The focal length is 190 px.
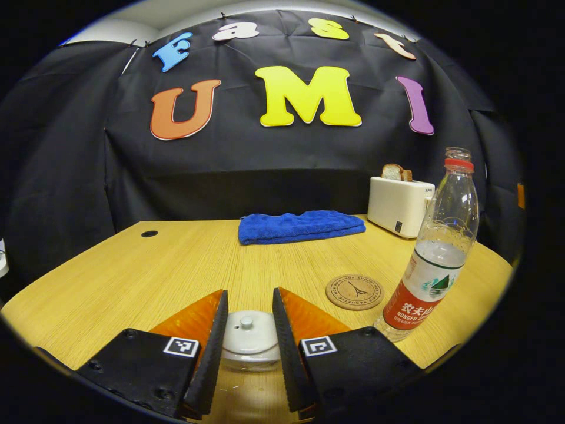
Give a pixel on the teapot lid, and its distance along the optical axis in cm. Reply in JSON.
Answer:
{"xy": [250, 334], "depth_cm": 9.0}

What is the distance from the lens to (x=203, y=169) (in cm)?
56.2

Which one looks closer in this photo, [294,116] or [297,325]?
[297,325]

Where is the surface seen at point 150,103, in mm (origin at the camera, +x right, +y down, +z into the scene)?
(-525, -533, 520)

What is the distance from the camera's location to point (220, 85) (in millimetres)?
531

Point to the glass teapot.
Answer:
[247, 364]

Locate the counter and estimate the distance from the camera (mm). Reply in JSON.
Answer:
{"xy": [160, 265], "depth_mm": 301}

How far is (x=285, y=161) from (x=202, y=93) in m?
0.450

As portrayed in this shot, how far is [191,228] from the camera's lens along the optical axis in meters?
0.530

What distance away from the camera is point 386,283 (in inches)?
10.01

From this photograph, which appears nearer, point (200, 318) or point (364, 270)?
point (200, 318)

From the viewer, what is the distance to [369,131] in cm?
54.2

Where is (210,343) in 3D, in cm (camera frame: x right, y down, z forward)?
(-3.2, 7.4, 6.6)

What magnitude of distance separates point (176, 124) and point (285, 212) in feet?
1.786

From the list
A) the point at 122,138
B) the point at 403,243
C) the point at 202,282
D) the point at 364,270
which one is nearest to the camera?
the point at 202,282

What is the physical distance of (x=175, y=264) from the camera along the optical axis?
0.314m

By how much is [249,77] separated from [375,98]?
473mm

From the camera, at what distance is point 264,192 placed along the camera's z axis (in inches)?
23.22

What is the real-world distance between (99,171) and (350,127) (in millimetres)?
1003

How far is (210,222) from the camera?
598 mm
